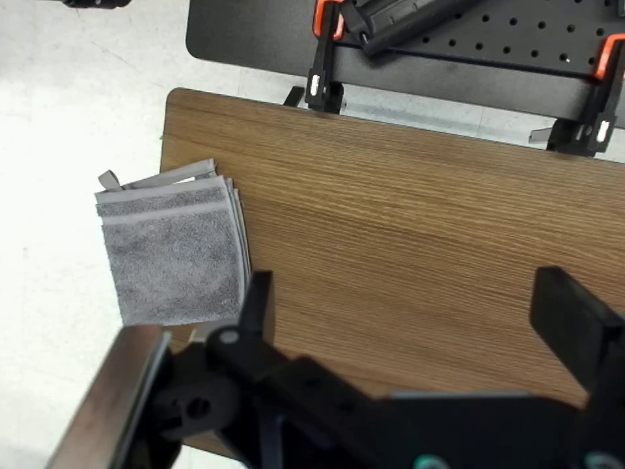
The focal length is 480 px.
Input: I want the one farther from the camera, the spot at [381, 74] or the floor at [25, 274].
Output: the floor at [25, 274]
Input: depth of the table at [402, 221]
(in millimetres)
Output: approx. 506 millimetres
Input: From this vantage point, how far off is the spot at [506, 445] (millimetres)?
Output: approx. 82 millimetres
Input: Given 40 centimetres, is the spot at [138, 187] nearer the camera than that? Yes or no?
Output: no
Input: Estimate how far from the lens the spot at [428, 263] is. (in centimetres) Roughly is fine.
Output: approx. 51 centimetres
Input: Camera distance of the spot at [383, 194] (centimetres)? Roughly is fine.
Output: approx. 51 centimetres
